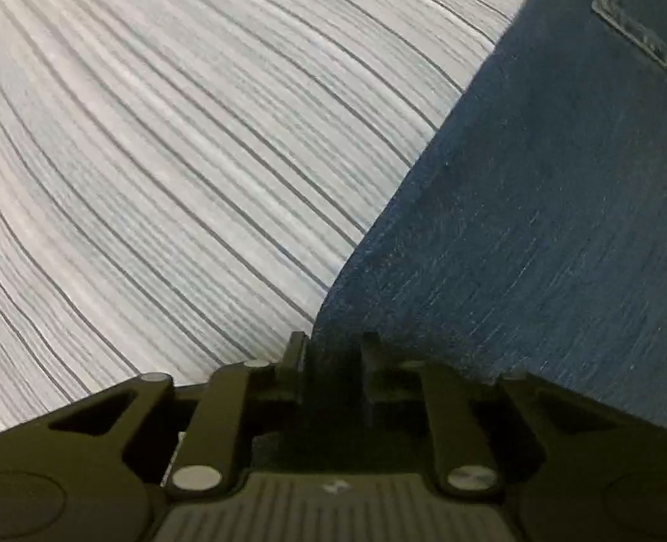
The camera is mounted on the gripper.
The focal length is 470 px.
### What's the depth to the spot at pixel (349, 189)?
The camera is 0.159 m from the spot at pixel (349, 189).

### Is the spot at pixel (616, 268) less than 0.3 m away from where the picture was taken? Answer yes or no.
Yes.

